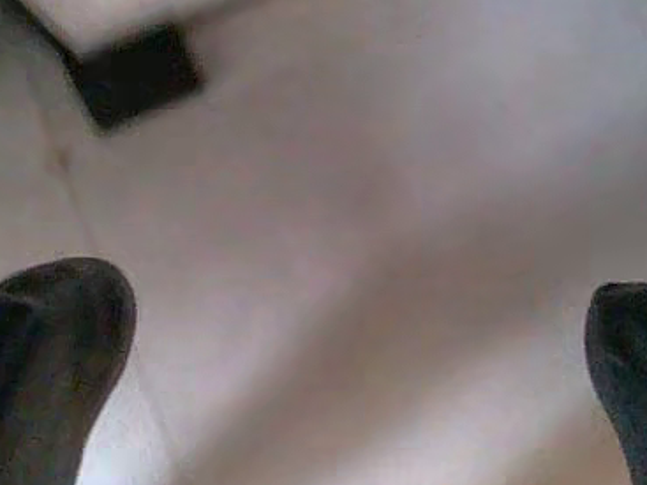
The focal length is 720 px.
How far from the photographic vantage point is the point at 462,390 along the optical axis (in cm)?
63.9

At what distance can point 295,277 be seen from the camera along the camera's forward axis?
66.1cm

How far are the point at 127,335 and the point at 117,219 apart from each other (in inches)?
23.68

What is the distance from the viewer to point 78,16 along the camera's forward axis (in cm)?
58.2

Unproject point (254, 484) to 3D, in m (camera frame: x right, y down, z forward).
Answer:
(-0.062, 0.217, 0.640)

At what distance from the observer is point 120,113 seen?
2.220 feet

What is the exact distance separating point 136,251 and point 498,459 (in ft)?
1.247

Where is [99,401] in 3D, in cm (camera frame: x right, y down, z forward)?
(-2.9, 2.1, 9.2)

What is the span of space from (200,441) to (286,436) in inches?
3.12

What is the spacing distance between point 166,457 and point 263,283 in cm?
18.2

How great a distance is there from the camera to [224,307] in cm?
66.1

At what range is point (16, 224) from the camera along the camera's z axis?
687mm

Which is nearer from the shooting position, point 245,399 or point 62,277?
point 62,277

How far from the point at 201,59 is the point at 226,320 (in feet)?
0.823

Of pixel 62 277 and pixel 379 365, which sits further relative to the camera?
pixel 379 365

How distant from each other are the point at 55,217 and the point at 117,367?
2.073 ft

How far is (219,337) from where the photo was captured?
2.157ft

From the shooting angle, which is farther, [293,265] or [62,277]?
[293,265]

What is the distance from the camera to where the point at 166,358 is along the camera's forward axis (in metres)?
0.659

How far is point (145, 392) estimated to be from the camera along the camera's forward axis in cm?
65.8

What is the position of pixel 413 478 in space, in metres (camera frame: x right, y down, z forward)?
(0.079, 0.209, 0.633)
